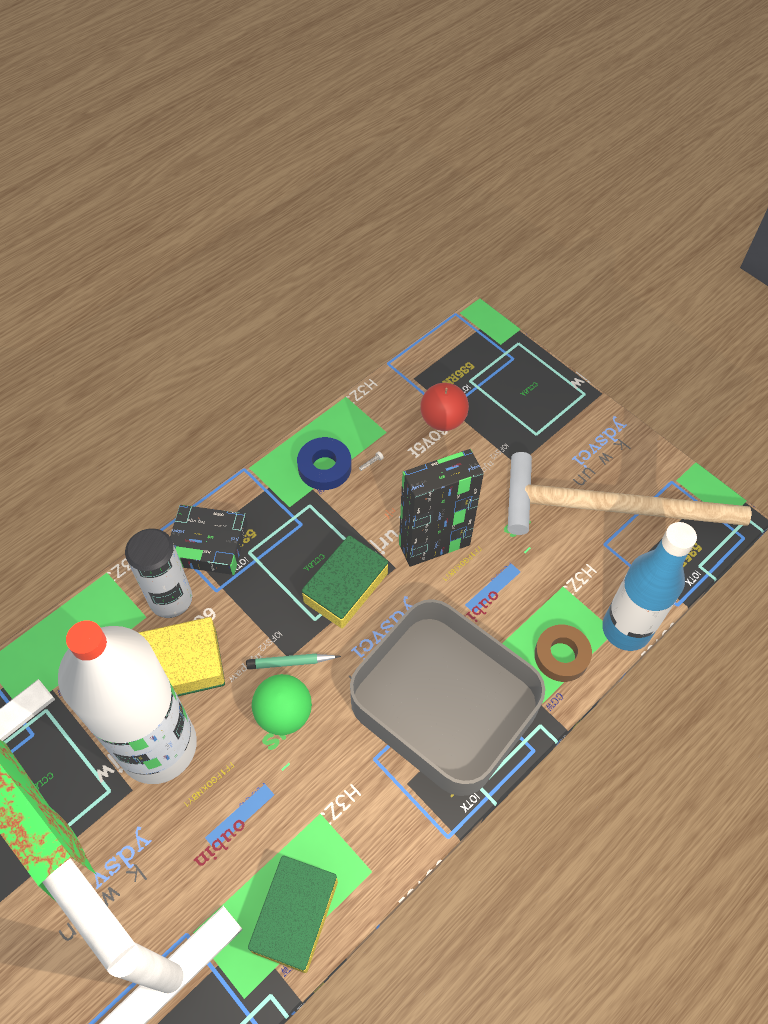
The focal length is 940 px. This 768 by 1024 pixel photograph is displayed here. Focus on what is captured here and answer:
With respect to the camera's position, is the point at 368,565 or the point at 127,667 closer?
the point at 127,667

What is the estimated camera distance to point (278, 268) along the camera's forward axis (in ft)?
8.272

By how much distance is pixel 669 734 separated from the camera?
6.193 ft

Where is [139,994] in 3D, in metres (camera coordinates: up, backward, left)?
(-0.472, -0.919, 0.239)

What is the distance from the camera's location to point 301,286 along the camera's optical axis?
2489mm

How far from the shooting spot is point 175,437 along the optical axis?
2.240 m

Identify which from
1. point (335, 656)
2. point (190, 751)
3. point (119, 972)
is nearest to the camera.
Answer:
point (119, 972)

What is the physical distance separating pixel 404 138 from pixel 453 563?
1.999 m

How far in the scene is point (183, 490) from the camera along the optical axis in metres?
2.165

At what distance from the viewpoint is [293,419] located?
227.0cm

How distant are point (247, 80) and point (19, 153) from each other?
2.388 feet

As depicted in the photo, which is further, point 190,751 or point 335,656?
point 335,656

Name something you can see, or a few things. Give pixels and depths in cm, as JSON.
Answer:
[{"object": "marker", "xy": [288, 661], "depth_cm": 109.6}, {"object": "can", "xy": [159, 572], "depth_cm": 103.1}]

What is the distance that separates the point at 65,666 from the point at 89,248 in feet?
6.531

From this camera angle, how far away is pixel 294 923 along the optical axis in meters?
0.928

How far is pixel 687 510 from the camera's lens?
1.191m

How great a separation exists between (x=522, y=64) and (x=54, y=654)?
258.9cm

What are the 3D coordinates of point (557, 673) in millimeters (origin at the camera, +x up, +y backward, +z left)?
(-186, -1084, -200)
